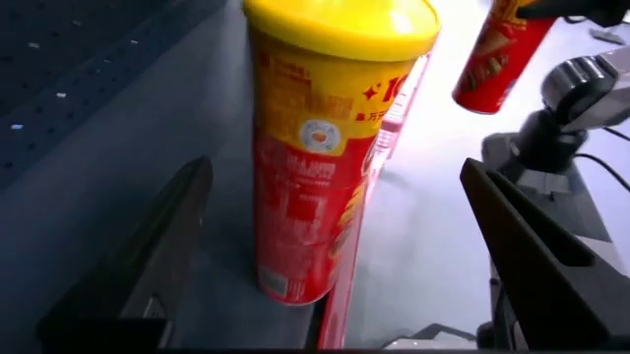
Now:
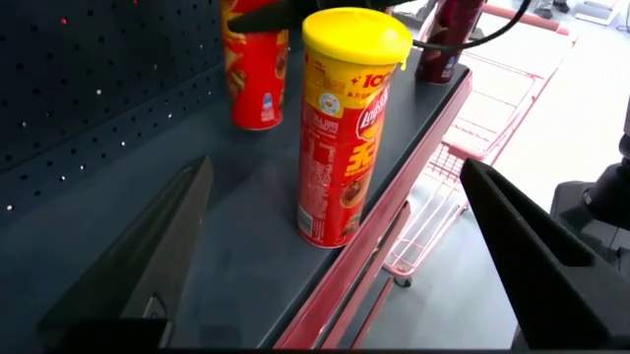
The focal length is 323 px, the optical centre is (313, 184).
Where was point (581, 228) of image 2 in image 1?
[517, 180]
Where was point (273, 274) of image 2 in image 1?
out of view
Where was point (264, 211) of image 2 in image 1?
[206, 278]
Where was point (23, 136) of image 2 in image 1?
out of view
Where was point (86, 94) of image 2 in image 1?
out of view
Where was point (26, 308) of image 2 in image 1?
out of view
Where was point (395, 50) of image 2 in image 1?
[433, 30]
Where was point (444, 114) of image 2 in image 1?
hidden
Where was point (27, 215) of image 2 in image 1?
out of view
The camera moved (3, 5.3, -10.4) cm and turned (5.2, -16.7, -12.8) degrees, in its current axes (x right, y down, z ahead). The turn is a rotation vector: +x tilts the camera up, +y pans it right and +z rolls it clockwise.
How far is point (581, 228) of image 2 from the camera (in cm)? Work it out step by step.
Match in image 1: (517, 180)
Lens distortion: small
With the camera's turn undone = (517, 180) rotated by (-5.2, 16.7, 12.8) degrees = (677, 284)
Shift in x = 677 − 581 = 96 px
Pixels from centre = 677 − 313 = 364 px
Depth = (focal length × move right − pixels from centre × move ahead) / shift = (323 × 3 − 364 × (-10.4)) / 96 = (969 − (-3785.6)) / 96 = 4754.6 / 96 = 49.5 cm
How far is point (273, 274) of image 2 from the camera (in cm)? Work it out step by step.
Match in image 1: out of view, so can't triangulate
Depth ≈ 31.1 cm
